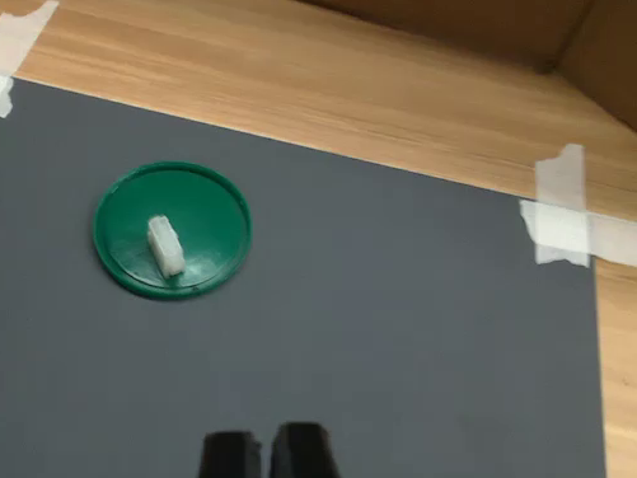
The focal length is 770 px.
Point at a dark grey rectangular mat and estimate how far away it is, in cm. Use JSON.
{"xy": [396, 328], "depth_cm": 41.5}
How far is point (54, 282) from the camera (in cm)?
41.4
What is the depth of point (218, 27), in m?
0.54
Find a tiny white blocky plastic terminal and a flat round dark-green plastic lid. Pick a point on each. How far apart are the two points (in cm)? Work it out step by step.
Tiny white blocky plastic terminal: pixel (164, 243), depth ≈ 40.6 cm
Flat round dark-green plastic lid: pixel (211, 195), depth ≈ 45.2 cm
Difference in the image plane ≈ 3.4 cm
Depth difference = 45.2 - 40.6 = 4.6 cm
Distance = √(difference in the image plane² + depth difference²) = √(3.4² + 4.6²) = 5.7 cm
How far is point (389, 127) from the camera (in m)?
0.50
